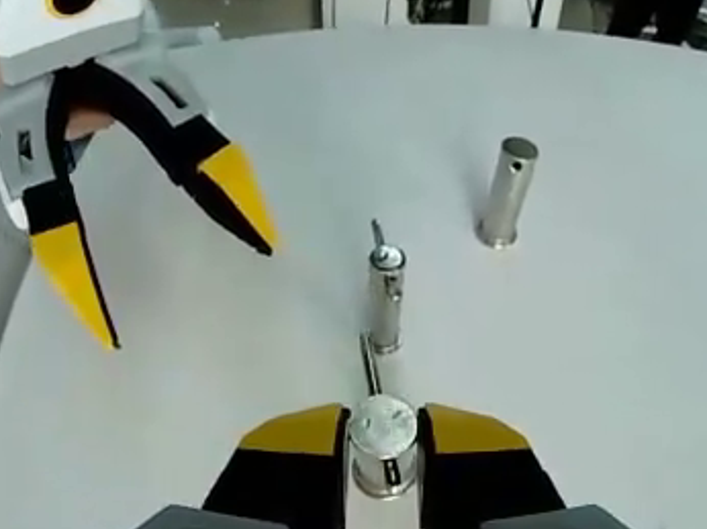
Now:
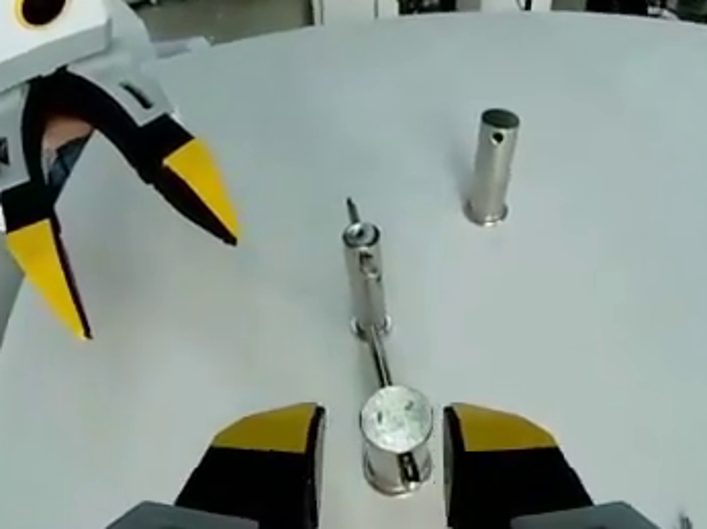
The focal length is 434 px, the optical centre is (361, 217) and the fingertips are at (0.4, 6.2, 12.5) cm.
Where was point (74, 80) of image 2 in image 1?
[103, 73]
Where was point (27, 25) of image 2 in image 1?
[57, 14]
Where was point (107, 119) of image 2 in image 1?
[137, 116]
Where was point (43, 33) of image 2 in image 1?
[73, 23]
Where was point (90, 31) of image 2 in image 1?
[123, 23]
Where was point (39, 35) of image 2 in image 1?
[69, 25]
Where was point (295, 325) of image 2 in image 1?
[309, 334]
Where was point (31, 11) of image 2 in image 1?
out of view
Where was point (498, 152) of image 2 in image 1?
[515, 180]
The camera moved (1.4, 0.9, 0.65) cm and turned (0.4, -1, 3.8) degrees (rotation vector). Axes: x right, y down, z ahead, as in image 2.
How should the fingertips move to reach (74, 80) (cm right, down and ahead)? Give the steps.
In image 1: (103, 73)
Lens distortion: too large to triangulate
Depth by eye ~ 17.5 cm
Right of the camera ~ -14.4 cm
Down from the camera ~ -6.9 cm
Offset = (right, down, depth) - fingertips = (-14.4, -6.9, 17.5) - (0.4, 6.2, 12.5) = (-14.8, -13.1, 5.0) cm
Between the fingers? no
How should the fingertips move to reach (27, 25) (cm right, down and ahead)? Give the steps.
In image 1: (57, 14)
Lens distortion: too large to triangulate
Depth by eye ~ 13.6 cm
Right of the camera ~ -14.9 cm
Down from the camera ~ -8.6 cm
Offset = (right, down, depth) - fingertips = (-14.9, -8.6, 13.6) - (0.4, 6.2, 12.5) = (-15.3, -14.8, 1.1) cm
Between the fingers? no
